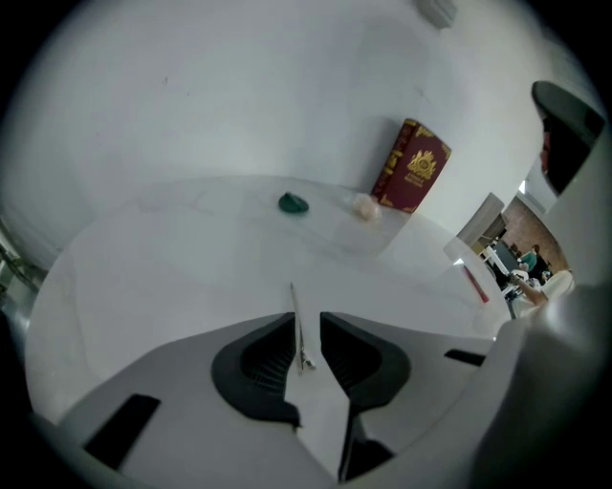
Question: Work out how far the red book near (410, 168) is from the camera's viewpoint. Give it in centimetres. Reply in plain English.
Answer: It's roughly 29.1 centimetres from the lens.

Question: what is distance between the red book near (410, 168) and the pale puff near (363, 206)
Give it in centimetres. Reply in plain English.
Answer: It comes to 18.0 centimetres.

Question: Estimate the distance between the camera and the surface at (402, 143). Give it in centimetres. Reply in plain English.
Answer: The surface at (402, 143) sits about 25.9 centimetres away.

